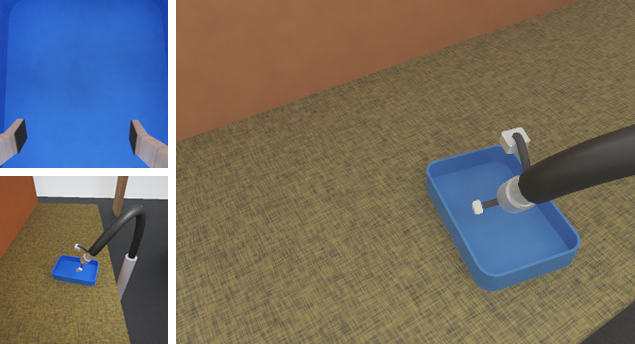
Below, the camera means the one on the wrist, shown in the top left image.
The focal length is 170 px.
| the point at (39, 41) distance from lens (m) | 0.219 |
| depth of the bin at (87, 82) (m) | 0.209 |
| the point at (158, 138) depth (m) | 0.195 |
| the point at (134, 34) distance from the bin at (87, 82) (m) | 0.085 |
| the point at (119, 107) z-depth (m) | 0.202 |
